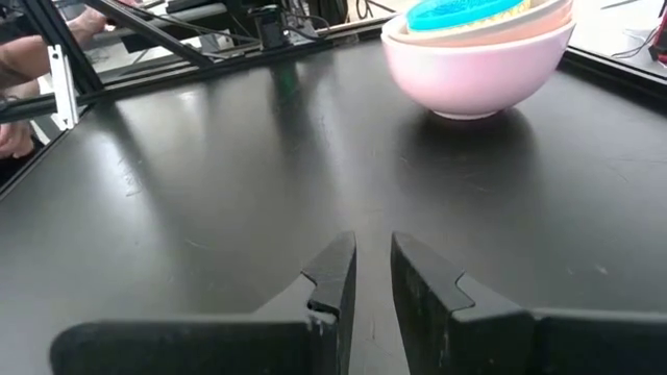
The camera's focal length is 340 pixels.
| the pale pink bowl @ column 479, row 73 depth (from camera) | 0.295 metres |
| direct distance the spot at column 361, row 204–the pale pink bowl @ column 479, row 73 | 0.156 metres |
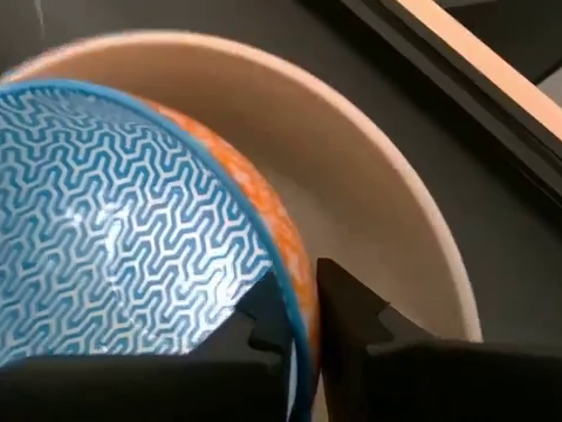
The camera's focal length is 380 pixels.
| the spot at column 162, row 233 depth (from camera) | 0.116 metres |
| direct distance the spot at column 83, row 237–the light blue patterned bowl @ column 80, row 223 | 0.005 metres |
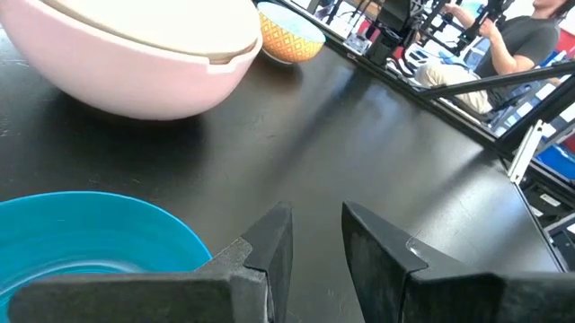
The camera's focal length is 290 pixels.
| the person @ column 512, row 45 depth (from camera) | 1.710 metres |
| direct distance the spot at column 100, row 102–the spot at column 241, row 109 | 0.161 metres |
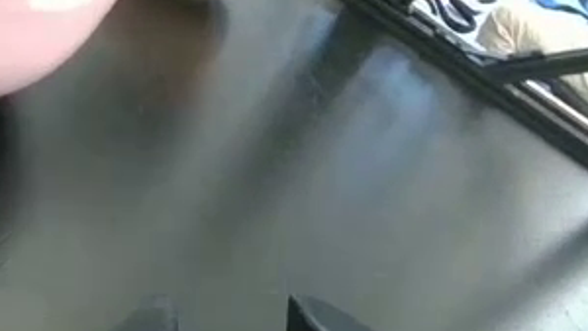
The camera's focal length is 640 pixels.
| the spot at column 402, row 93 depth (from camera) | 0.615 metres |
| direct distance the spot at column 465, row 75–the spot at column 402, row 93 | 0.172 metres |
